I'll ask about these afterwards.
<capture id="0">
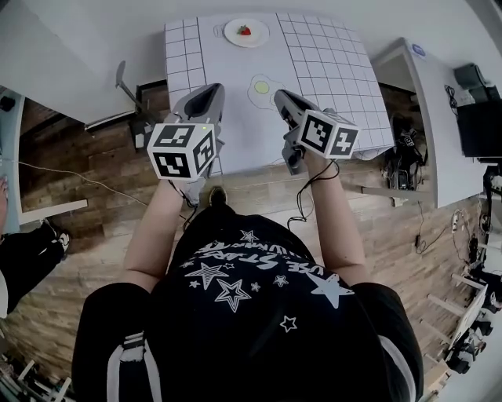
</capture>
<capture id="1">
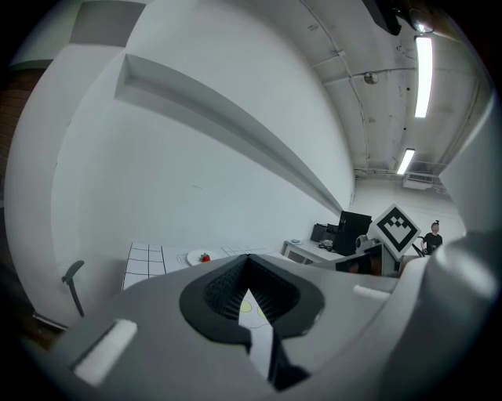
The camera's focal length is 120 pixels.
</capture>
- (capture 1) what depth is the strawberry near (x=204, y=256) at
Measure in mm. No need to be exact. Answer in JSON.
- {"answer_mm": 424}
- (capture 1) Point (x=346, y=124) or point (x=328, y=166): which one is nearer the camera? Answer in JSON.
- {"answer": "point (x=328, y=166)"}
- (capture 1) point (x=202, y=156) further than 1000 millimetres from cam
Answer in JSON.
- {"answer": false}
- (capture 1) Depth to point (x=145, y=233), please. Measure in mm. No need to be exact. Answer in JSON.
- {"answer_mm": 446}
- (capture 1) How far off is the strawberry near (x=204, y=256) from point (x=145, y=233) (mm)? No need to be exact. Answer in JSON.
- {"answer_mm": 336}
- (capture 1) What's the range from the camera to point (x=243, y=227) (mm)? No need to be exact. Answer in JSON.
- {"answer_mm": 802}
